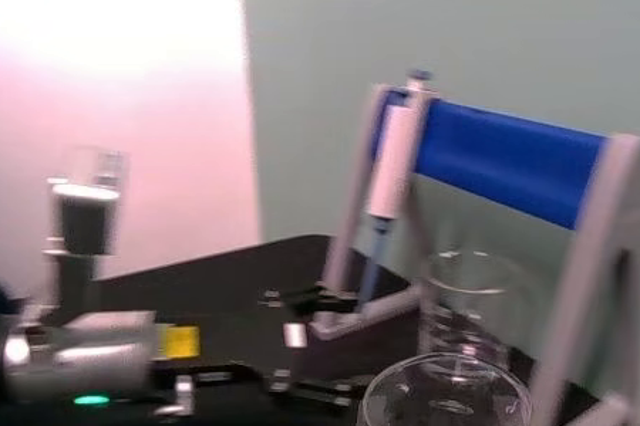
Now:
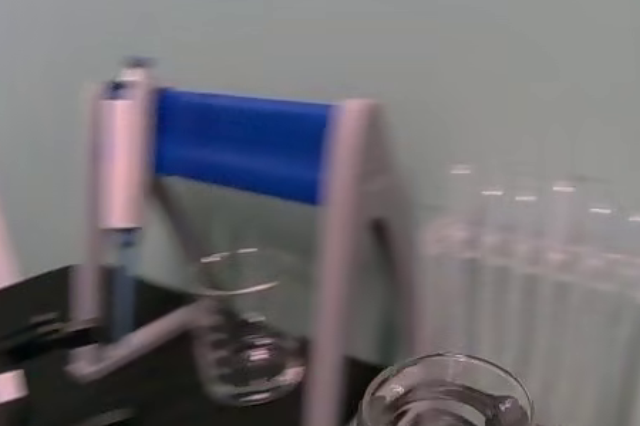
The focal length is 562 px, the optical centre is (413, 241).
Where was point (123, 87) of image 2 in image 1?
[407, 96]
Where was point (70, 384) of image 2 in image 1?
[316, 339]
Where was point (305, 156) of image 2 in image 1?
[565, 181]
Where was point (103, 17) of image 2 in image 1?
[384, 29]
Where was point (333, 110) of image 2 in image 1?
[605, 142]
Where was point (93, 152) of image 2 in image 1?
[367, 147]
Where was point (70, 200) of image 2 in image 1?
[321, 180]
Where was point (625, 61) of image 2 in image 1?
out of view
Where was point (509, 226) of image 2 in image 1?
out of view
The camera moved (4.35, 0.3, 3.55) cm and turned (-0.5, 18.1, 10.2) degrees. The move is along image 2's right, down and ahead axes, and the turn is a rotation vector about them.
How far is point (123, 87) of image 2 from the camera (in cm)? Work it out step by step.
Same point in image 1: (407, 96)
Lens distortion: small
Without the rotation = (407, 96) rotated by (0.5, -18.1, -10.2) degrees = (195, 102)
Disparity in x = 195 - 123 = 72 px
Pixels from centre = 195 - 413 = -218 px
Depth = (focal length * move right - pixels from centre * move ahead) / disparity = (562 * 4.35 - (-218) * 3.55) / 72 = (2444.7 - (-773.9)) / 72 = 3218.6 / 72 = 44.7 cm
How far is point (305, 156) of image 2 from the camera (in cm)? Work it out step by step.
Same point in image 1: (565, 181)
Lens distortion: small
Without the rotation = (565, 181) rotated by (0.5, -18.1, -10.2) degrees = (372, 168)
Disparity in x = 372 - 305 = 67 px
Pixels from centre = 372 - 413 = -41 px
Depth = (focal length * move right - pixels from centre * move ahead) / disparity = (562 * 4.35 - (-41) * 3.55) / 67 = (2444.7 - (-145.55)) / 67 = 2590.25 / 67 = 38.7 cm
